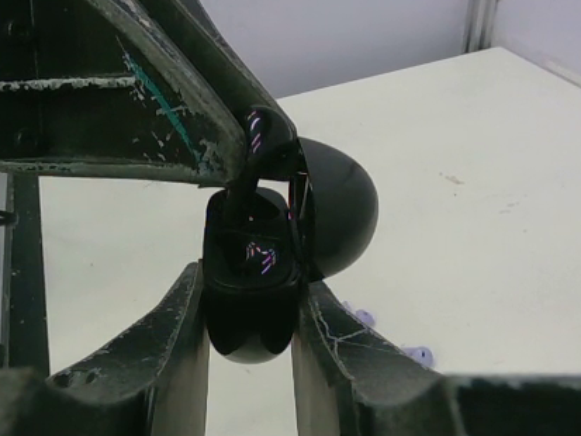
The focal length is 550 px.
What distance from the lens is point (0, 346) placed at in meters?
0.45

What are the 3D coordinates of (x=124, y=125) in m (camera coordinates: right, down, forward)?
(-0.041, -0.023, 0.134)

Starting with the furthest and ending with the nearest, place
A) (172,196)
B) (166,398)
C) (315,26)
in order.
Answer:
(315,26) → (172,196) → (166,398)

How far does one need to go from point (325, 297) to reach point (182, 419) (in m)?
0.04

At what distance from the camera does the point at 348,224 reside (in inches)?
4.62

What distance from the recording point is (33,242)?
558 mm

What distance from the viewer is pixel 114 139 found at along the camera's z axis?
0.14 m

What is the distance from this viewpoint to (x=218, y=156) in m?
0.12

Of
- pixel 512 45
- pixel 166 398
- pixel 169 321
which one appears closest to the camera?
pixel 166 398

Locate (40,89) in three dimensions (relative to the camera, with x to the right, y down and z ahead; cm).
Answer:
(-6.9, -3.5, 14.6)

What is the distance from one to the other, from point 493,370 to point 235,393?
0.19 metres

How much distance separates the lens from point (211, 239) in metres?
0.13

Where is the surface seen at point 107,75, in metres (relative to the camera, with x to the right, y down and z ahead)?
(-0.046, -0.036, 0.135)

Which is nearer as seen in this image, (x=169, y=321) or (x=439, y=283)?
(x=169, y=321)

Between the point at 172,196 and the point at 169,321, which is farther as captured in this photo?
the point at 172,196

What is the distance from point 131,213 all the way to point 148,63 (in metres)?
0.48

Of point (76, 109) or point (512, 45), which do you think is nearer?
point (76, 109)

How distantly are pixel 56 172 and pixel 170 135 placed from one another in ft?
0.14

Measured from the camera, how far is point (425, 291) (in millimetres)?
476

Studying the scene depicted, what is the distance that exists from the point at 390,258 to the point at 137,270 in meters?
0.24

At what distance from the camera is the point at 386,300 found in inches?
18.55

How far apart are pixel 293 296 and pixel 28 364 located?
39.5 cm

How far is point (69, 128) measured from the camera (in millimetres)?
145
